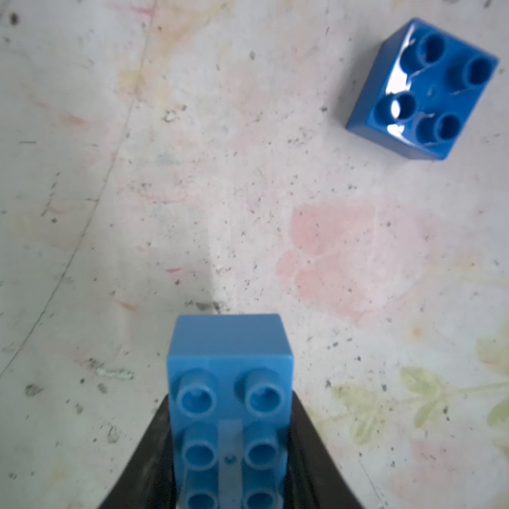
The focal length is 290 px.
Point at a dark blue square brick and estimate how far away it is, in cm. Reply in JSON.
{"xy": [432, 73], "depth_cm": 9.2}
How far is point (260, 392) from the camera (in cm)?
7.2
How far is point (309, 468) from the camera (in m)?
0.064
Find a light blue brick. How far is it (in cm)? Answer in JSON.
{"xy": [231, 361], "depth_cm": 7.0}
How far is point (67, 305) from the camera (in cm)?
14.3
